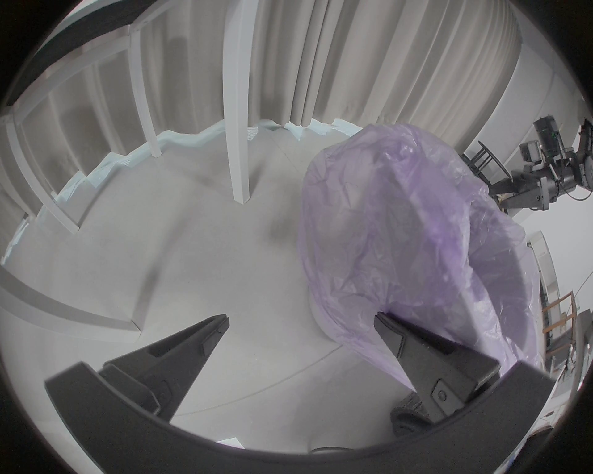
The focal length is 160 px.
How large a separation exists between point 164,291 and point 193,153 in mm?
405

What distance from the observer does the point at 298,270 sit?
0.288 m

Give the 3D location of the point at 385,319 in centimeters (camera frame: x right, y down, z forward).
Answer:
(5.4, 4.9, 8.3)

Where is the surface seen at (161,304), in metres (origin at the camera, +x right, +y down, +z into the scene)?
(-0.223, 0.111, 0.204)

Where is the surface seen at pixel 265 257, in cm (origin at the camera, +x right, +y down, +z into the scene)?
(-5.6, 3.5, 28.7)

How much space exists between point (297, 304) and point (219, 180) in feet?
1.095

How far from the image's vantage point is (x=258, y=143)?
0.477m

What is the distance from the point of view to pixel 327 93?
50.5 cm

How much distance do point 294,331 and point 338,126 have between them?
90.1 cm

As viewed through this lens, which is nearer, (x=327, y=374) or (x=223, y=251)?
(x=327, y=374)

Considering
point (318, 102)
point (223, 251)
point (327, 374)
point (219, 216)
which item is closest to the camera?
point (327, 374)

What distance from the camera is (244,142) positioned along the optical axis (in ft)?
0.751

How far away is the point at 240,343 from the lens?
0.207 metres

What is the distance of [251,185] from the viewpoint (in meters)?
0.371

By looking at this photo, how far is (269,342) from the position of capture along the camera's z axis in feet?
0.710

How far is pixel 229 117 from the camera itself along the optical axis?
0.592 feet

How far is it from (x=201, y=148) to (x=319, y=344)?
1.966 feet

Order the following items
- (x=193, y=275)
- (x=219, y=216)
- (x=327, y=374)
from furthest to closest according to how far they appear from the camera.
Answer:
1. (x=219, y=216)
2. (x=193, y=275)
3. (x=327, y=374)

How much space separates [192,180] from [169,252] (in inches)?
7.85

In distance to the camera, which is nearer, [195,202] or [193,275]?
[193,275]

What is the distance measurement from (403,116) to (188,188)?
3.956 feet

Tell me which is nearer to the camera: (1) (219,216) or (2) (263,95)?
(1) (219,216)

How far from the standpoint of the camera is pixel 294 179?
41.2 centimetres
